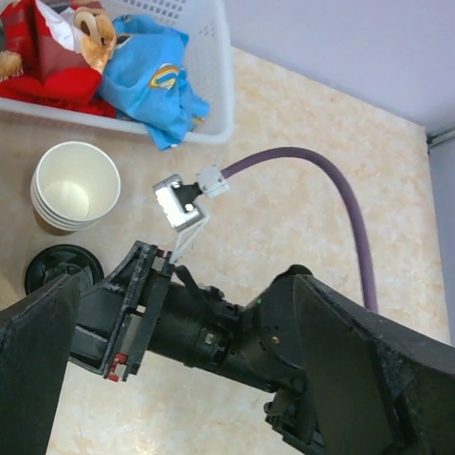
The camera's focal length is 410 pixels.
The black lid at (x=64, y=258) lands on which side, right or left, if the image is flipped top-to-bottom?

left

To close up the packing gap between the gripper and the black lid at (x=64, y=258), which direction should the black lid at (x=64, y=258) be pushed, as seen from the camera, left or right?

right

